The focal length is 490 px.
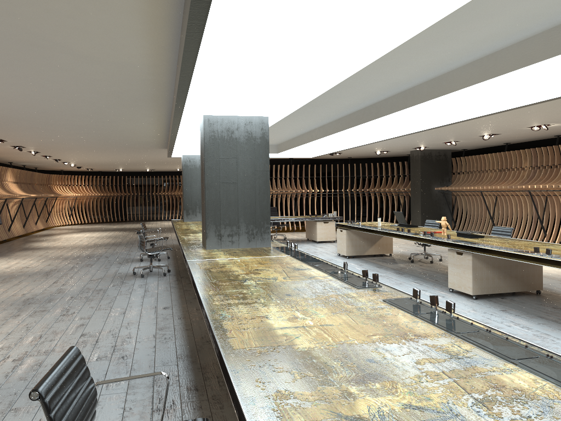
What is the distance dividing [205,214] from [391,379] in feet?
15.8

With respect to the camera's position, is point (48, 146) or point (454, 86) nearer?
point (454, 86)

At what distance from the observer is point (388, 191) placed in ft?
57.3

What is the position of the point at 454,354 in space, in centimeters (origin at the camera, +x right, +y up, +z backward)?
(79, -69, -221)

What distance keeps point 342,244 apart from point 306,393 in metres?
9.22

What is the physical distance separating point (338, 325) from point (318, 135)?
7263 millimetres

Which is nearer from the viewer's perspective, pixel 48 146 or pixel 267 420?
pixel 267 420

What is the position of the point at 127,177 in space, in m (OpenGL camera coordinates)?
(-9.05, 1.44, -28.80)

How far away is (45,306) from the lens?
21.7 ft

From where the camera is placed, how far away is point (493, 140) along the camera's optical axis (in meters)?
12.8

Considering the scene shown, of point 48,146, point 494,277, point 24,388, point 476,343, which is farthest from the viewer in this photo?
point 48,146

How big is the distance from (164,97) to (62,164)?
1547cm

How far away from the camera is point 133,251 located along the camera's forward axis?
42.0 feet

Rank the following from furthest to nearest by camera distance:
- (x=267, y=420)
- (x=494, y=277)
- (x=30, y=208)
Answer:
(x=30, y=208)
(x=494, y=277)
(x=267, y=420)

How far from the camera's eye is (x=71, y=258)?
11568 millimetres

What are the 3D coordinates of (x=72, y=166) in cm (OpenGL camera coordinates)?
(-868, 147, -2022)

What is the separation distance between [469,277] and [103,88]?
5334mm

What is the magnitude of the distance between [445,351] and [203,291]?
6.52ft

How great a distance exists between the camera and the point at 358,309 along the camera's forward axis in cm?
307

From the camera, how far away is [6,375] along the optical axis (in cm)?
407

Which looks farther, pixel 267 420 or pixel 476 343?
pixel 476 343

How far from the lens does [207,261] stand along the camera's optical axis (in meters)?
5.35

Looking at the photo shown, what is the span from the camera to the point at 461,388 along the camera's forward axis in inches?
72.0
